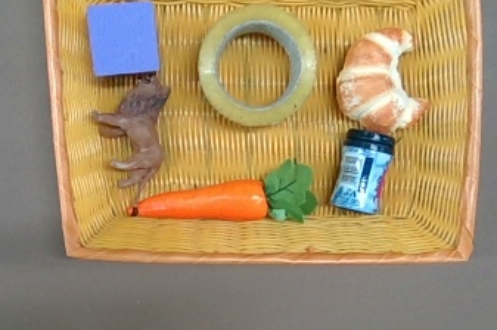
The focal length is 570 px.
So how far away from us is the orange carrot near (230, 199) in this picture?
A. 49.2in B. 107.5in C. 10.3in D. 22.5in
D
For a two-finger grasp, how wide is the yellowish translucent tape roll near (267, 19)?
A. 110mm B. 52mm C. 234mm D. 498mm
A
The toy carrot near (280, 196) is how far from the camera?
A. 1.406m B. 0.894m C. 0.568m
C
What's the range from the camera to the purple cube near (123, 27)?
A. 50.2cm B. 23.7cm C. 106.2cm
A
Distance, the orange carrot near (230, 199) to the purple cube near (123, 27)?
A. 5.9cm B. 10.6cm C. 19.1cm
C
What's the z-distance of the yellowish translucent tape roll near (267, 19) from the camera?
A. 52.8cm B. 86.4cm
A
